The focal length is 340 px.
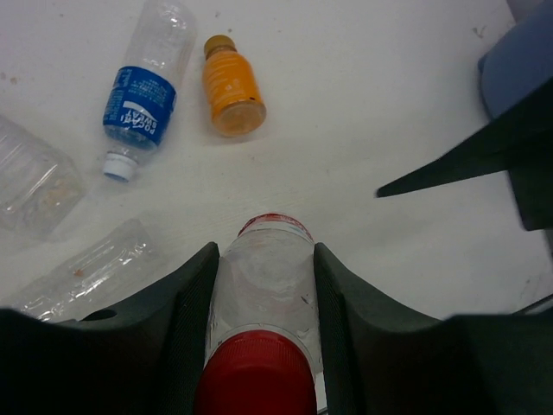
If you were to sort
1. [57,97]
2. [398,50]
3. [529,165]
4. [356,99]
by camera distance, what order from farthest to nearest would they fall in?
[398,50] > [356,99] > [57,97] > [529,165]

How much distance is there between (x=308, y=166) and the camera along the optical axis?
0.442 metres

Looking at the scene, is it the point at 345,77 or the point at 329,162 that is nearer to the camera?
the point at 329,162

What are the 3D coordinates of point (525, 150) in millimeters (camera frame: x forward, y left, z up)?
(166, -121, 30)

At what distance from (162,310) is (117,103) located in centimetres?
31.3

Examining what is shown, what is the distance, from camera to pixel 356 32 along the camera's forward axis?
50.7cm

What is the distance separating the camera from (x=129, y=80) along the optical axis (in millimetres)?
339

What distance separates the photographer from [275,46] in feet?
1.524

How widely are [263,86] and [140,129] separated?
0.597 feet

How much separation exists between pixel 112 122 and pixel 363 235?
32.1 cm

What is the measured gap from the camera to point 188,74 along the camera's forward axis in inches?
16.66

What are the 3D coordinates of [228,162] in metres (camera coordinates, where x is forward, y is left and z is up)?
(0.415, 0.066, 0.058)

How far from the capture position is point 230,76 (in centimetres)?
36.4

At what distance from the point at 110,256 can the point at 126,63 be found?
0.206m

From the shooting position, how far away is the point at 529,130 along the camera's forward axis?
0.460 feet

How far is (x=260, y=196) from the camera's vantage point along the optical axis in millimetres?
417

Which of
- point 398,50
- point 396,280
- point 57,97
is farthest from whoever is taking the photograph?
point 398,50

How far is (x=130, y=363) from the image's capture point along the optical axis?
0.227 feet

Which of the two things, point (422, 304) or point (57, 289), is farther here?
point (422, 304)

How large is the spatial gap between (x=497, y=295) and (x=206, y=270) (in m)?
0.504

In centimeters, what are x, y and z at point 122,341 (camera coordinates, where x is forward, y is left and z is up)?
(6.6, 3.2, -2.6)

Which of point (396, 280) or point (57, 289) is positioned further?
point (396, 280)
